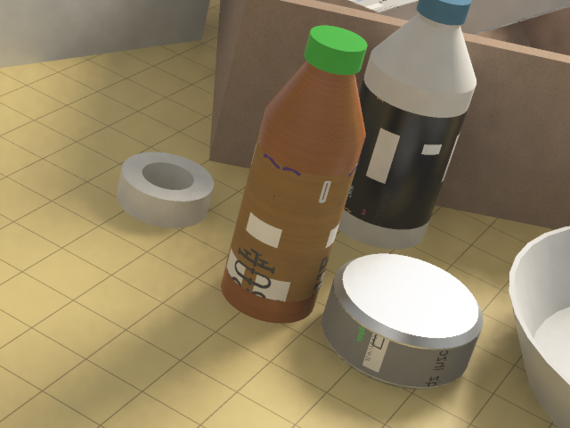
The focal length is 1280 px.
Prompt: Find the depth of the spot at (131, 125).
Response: 86.5 cm

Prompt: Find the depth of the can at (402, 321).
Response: 67.5 cm

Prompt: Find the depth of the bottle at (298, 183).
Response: 66.3 cm

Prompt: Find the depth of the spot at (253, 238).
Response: 68.8 cm

